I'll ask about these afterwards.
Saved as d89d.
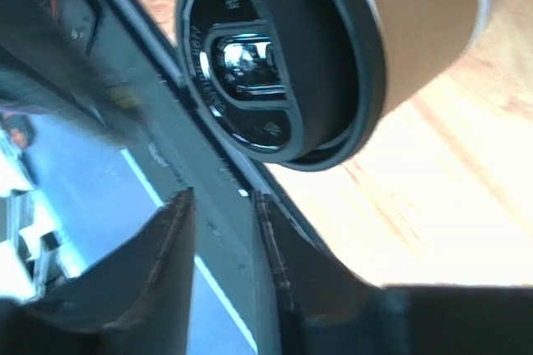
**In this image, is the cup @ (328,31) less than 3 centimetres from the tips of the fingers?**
No.

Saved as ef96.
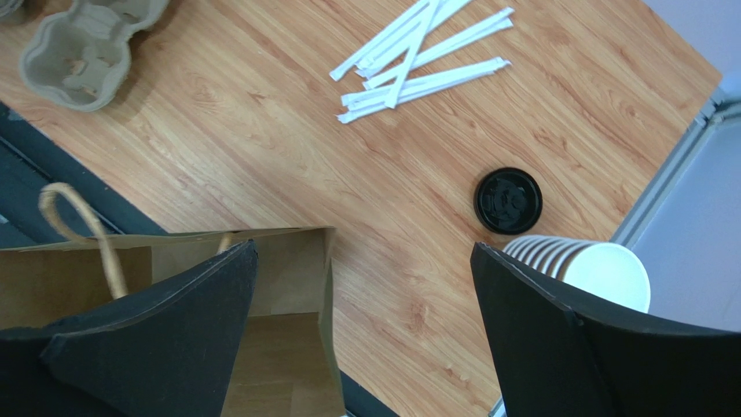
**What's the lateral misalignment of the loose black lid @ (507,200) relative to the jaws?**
Right: 19 centimetres.

